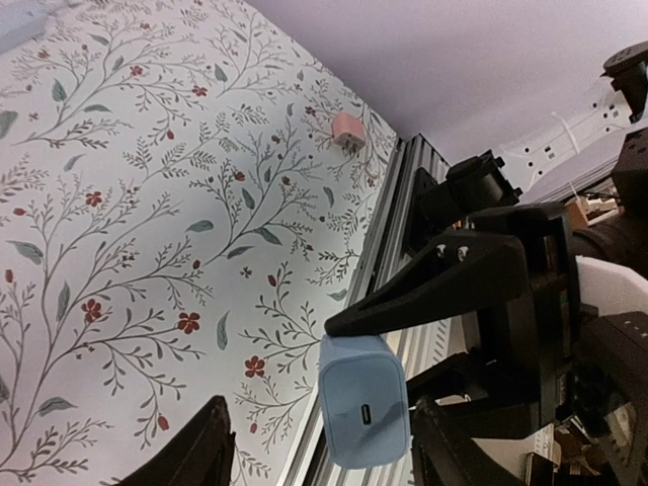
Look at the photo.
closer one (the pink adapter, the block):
the block
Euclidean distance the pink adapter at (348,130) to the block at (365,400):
39.4 centimetres
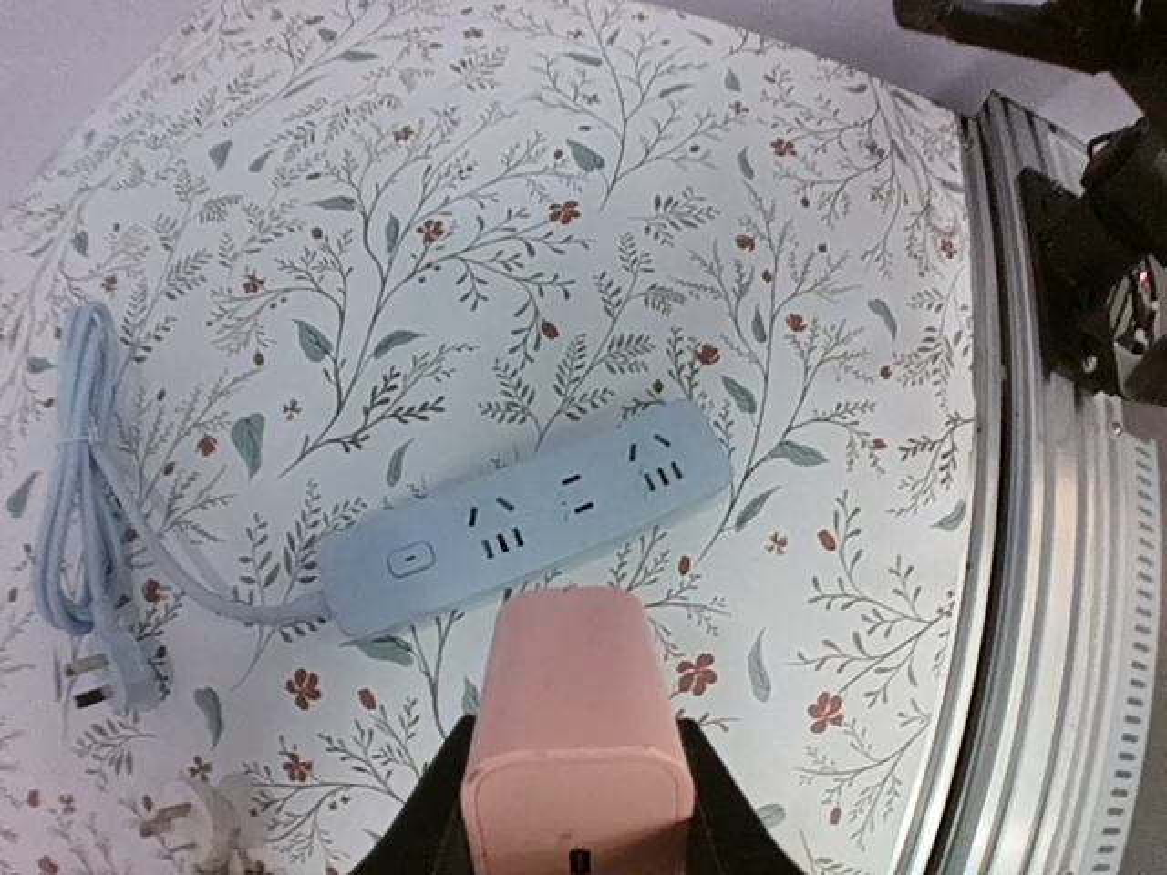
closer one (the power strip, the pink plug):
the pink plug
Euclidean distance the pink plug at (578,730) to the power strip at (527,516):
17.8 centimetres
